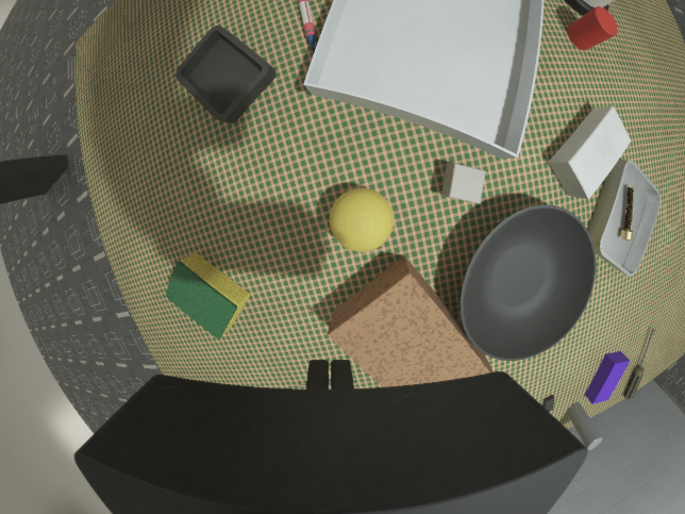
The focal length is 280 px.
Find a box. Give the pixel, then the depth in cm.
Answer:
(404, 331), 24.5 cm

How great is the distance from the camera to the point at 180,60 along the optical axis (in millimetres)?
238

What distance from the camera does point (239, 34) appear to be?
22.5 centimetres

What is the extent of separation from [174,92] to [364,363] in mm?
374

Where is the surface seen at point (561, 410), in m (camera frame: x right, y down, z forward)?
(0.373, 0.261, 0.322)

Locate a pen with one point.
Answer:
(304, 7)

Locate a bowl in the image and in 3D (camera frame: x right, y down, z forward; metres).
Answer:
(528, 283), at (0.210, 0.031, 0.267)

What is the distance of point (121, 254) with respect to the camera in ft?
1.074

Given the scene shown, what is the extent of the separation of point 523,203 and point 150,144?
1.448 feet

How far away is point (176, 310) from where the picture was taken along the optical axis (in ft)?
1.113

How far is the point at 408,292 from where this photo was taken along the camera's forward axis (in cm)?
23.3

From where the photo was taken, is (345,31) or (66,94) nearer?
(345,31)

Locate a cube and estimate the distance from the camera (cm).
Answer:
(463, 183), 22.3 cm

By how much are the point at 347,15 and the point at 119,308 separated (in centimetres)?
183.3

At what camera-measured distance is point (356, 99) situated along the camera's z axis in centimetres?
21.6

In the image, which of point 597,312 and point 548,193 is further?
point 597,312

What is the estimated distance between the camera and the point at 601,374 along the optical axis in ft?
0.921

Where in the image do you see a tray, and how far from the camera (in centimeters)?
[224, 75], 23.9 centimeters

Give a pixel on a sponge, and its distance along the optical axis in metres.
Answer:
(205, 295), 0.276 metres

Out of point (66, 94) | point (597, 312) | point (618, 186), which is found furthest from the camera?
point (66, 94)

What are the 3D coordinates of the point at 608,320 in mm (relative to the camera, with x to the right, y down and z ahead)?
(390, 96, 269)

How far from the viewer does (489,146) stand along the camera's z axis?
0.691 ft

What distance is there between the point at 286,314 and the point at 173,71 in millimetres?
332
